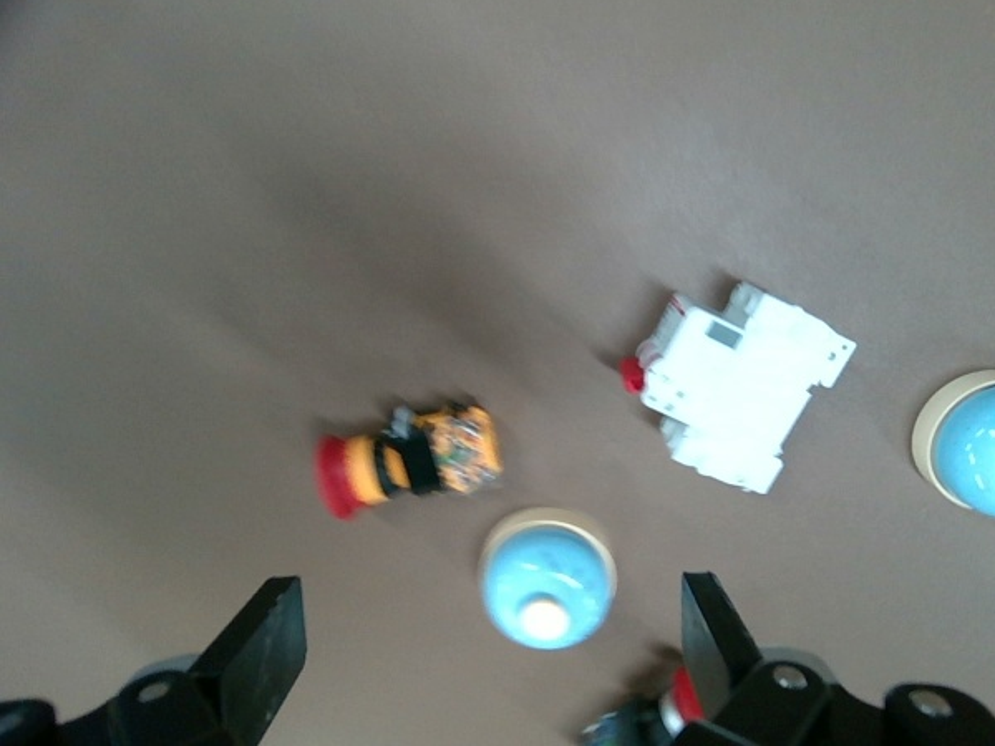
Exercise: find the lateral displacement from the fingertips to the pale blue domed bell seen at 985,443. Use mm.
=> Relative to the jaws, the side-to-side position of the pale blue domed bell seen at 985,443 is 200 mm to the right.
How far is the red cap seen at 334,481 from where the fingertips are (mm)?
=> The red cap seen at 334,481 sits 136 mm from the gripper's fingertips.
In this picture, how far from the camera is the pale blue domed bell seen at 985,443 (mm)?
=> The camera's distance to the pale blue domed bell seen at 985,443 comes out to 265 mm.
